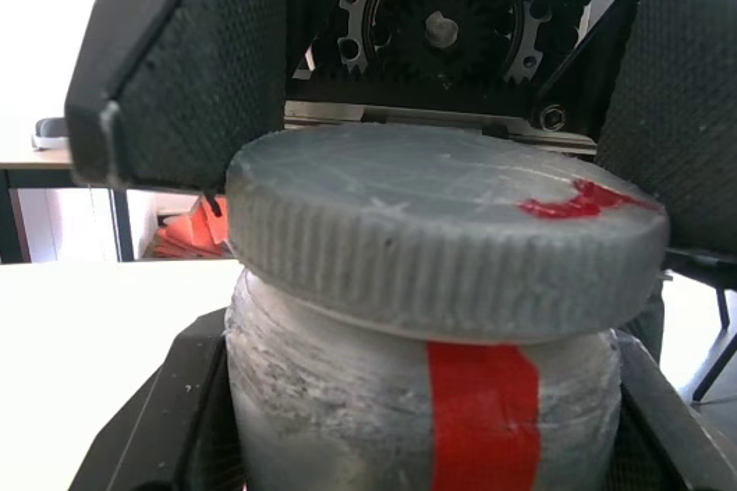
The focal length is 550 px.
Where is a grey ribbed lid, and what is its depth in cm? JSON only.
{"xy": [450, 261], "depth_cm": 5.2}
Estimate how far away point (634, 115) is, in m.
0.08
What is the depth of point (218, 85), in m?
0.06
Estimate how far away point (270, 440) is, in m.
0.06
